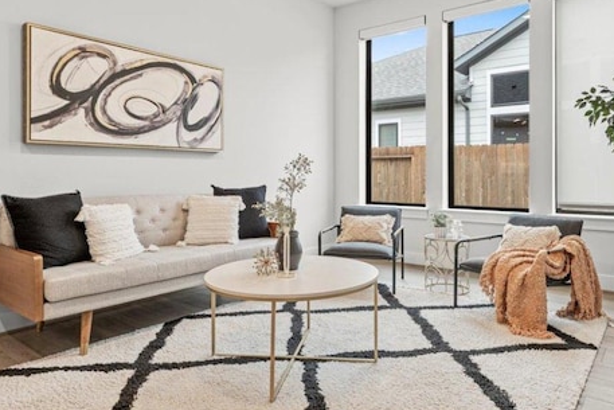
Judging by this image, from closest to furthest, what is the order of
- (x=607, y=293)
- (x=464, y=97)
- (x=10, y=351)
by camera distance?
(x=10, y=351), (x=607, y=293), (x=464, y=97)

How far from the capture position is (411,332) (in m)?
2.98

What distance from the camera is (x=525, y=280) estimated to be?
2904 mm

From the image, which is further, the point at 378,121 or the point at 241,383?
the point at 378,121

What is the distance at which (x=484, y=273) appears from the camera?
124 inches

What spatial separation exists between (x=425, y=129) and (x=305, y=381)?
3.50m

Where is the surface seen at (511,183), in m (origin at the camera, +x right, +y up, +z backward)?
(2.10, 0.22, -4.46)

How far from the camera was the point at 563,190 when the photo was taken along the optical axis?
13.4 feet

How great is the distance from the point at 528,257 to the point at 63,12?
12.3 feet

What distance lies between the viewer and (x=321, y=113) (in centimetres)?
560

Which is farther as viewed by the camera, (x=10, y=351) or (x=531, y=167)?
(x=531, y=167)

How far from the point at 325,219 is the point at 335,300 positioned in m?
2.05

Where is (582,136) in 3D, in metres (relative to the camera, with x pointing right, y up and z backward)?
(2.56, 0.63, -3.93)

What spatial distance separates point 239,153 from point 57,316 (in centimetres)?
235

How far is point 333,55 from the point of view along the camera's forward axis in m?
5.71

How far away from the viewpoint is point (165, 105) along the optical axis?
400 cm

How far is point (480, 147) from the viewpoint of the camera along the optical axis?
4684mm

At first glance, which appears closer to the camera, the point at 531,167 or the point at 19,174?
the point at 19,174

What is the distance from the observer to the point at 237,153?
4658mm

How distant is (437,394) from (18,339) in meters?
2.66

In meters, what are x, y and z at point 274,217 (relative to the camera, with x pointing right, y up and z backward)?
(-0.17, -0.06, -2.60)

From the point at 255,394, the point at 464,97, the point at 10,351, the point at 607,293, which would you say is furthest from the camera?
the point at 464,97

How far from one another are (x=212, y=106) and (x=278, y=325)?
222cm
